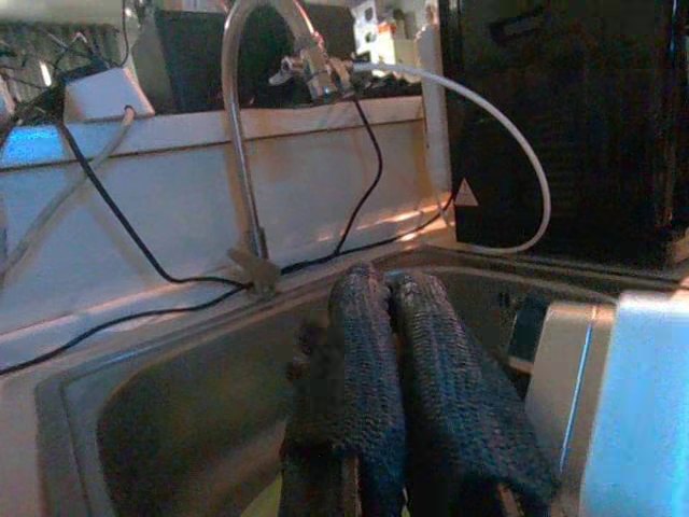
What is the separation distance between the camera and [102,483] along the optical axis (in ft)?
0.91

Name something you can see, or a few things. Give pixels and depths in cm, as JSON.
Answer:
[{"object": "faucet", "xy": [238, 128], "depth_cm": 50.3}]

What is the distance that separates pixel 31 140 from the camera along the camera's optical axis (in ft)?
1.35

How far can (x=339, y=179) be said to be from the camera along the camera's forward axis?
0.67 meters

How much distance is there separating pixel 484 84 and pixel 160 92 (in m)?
0.43

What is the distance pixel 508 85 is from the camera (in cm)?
52.5

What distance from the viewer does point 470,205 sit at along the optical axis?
63.1cm

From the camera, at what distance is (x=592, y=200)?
49.8 cm

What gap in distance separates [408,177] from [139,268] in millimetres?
467

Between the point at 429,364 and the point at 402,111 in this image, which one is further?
the point at 402,111

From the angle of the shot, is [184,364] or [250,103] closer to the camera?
[184,364]

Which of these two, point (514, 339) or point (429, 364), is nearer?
point (429, 364)

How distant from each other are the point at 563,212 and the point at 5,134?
1.966 ft

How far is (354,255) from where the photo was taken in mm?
682

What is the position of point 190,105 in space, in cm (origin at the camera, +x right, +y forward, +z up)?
(-21.0, 58.2, 21.7)

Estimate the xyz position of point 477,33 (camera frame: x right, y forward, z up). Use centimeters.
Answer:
(16.5, 53.5, 29.0)

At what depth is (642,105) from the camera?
431 millimetres

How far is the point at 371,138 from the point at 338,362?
609mm
